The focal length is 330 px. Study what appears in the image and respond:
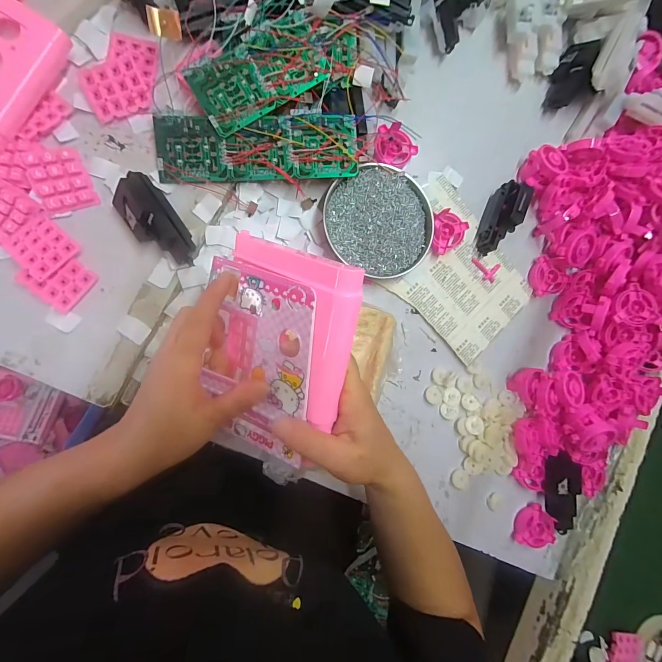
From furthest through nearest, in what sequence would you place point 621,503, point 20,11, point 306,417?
point 621,503
point 20,11
point 306,417

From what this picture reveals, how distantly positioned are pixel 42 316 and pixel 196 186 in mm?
205

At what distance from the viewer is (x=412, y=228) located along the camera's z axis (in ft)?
1.32

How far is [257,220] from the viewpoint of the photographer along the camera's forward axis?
38.4 centimetres

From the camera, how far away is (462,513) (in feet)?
1.39

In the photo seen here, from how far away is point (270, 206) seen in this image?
1.272ft

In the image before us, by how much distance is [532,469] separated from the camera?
43.9 centimetres

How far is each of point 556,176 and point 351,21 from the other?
310 millimetres

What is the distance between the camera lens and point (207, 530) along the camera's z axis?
11.24 inches

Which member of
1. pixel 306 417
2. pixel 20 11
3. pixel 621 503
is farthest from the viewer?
pixel 621 503

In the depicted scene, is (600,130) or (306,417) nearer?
(306,417)

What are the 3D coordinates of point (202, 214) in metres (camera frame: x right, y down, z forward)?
(-0.142, -0.130, 0.365)

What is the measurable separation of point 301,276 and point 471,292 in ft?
0.97

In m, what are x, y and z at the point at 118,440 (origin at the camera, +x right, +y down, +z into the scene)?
(-0.163, 0.084, 0.252)

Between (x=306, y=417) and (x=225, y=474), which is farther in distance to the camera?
(x=225, y=474)

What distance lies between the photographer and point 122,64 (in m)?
0.34

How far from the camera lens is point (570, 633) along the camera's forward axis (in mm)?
433

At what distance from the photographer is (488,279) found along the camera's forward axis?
44.1cm

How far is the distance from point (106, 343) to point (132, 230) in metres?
0.12

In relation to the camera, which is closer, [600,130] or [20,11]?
[20,11]

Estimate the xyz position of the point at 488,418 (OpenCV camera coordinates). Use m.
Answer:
(0.204, 0.114, 0.426)

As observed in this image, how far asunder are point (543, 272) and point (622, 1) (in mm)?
369

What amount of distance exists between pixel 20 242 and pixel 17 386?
0.51 m
